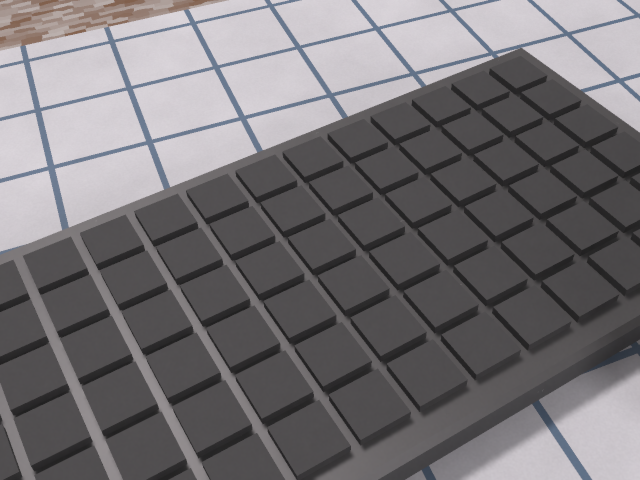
> Is the spot at pixel x=510, y=16 in front of the keyboard at x=332, y=294, as seen from the camera?
No
> i need the depth for the spot at pixel x=84, y=19
In inches, please.
84.6
> Pick the farther one: the spot at pixel x=34, y=167 or the spot at pixel x=583, y=235.
spot at pixel x=34, y=167
> Compute the depth of the spot at pixel x=253, y=240 in camera coordinates. In inches, please.
9.9
> Which has the larger depth value, the spot at pixel x=220, y=87 or the spot at pixel x=76, y=345?
spot at pixel x=220, y=87
